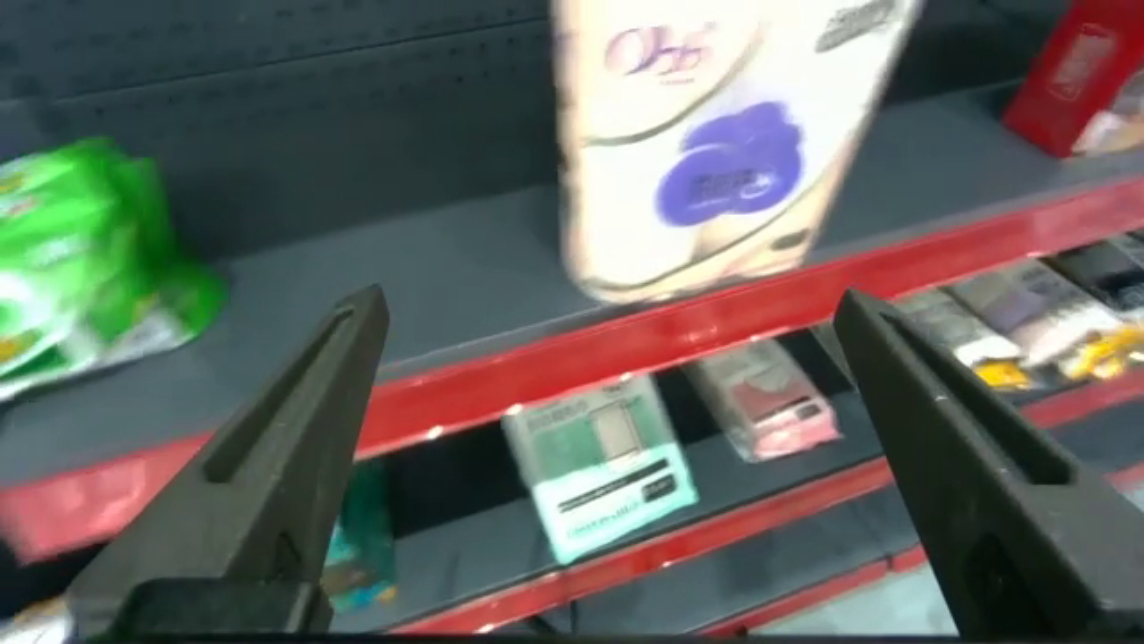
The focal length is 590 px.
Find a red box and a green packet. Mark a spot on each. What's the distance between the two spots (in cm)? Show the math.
Red box: at (1073, 72), depth ≈ 41.5 cm
Green packet: at (90, 269), depth ≈ 27.6 cm
Difference across the image ≈ 60.8 cm
Depth difference = 41.5 - 27.6 = 13.9 cm
Total distance = sqrt(difference across the image^2 + depth difference^2) = sqrt(60.8^2 + 13.9^2) = 62.4 cm
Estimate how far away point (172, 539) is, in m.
0.07
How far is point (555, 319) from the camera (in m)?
0.34
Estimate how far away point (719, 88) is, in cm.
25.1
